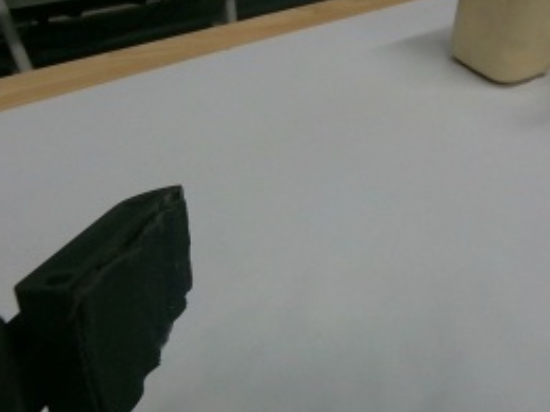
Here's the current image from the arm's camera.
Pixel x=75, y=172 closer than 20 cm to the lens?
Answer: No
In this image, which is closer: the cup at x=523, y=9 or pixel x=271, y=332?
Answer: Pixel x=271, y=332
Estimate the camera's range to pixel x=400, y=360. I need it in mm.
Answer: ~203 mm
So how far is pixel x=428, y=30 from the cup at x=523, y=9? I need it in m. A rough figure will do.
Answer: ~0.15 m
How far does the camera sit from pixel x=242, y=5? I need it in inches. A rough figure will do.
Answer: ~87 in
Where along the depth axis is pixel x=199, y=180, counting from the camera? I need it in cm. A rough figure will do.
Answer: ~30 cm
